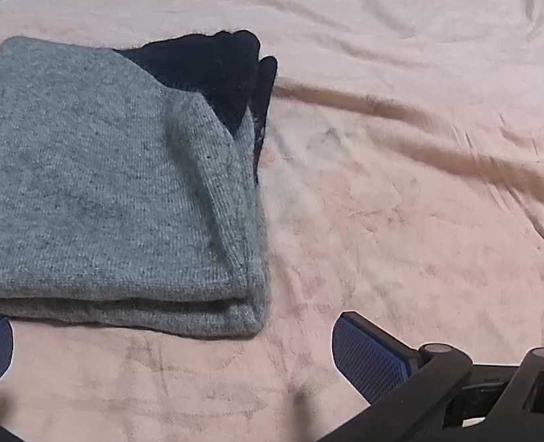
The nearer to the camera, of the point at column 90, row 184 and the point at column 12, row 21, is the point at column 90, row 184.
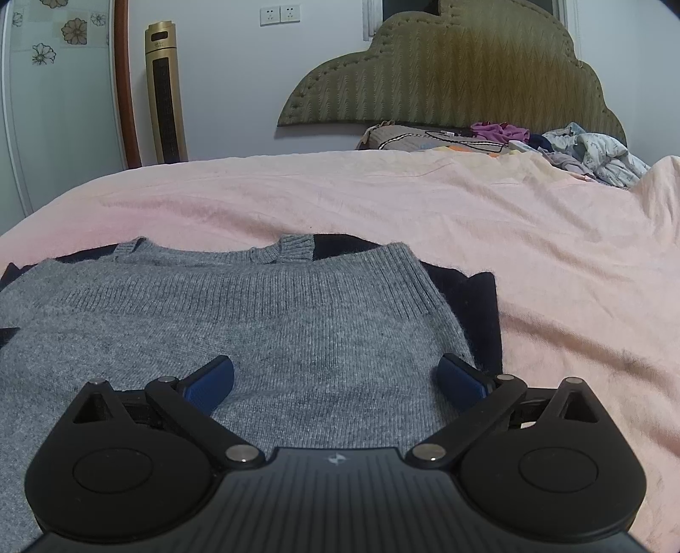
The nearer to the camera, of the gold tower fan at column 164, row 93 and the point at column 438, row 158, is the point at column 438, row 158.
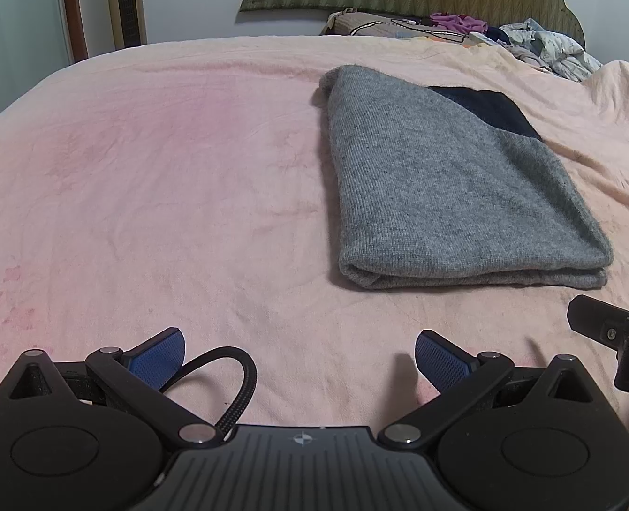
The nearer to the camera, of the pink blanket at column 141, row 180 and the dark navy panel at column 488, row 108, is the pink blanket.
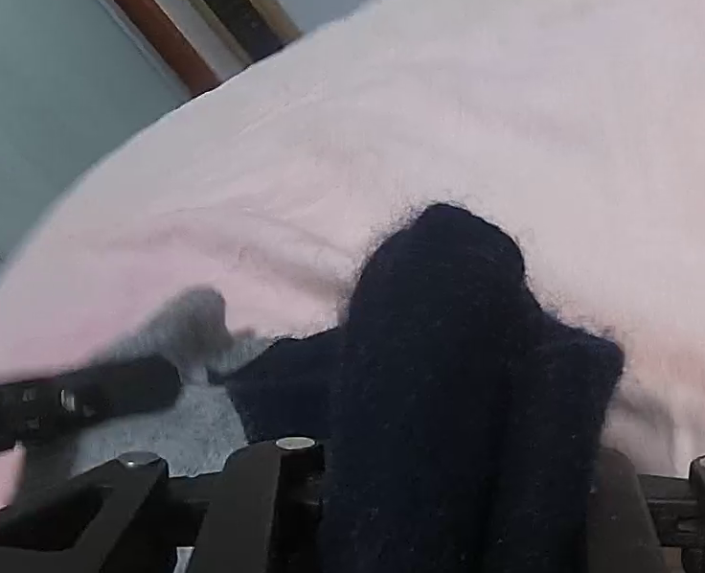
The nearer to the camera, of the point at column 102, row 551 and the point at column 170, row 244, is the point at column 102, row 551.
